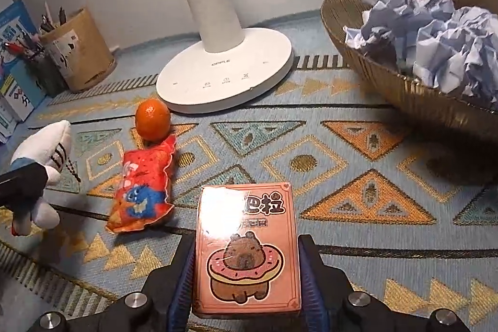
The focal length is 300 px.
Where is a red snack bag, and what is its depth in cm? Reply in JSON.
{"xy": [144, 192], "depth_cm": 20.8}
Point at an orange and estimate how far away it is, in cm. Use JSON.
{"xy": [152, 117], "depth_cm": 25.5}
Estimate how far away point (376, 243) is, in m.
0.16
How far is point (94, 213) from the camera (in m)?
0.24
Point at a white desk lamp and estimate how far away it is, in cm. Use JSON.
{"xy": [225, 73], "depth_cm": 29.4}
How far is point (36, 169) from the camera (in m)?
0.16
